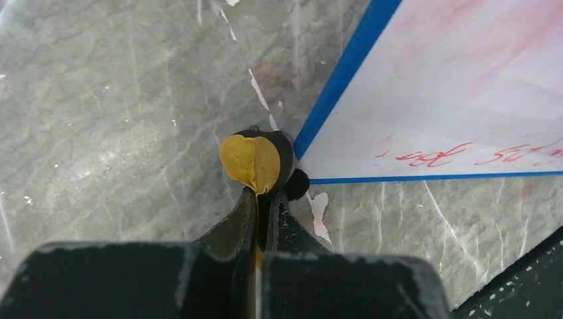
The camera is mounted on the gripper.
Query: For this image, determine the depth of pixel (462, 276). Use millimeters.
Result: 215
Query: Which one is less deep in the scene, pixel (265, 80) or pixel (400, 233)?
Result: pixel (265, 80)
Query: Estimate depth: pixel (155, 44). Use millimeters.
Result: 145
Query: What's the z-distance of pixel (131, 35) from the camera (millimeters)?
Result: 141
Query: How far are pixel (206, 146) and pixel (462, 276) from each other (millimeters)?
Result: 210
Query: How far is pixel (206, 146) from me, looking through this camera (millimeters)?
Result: 156
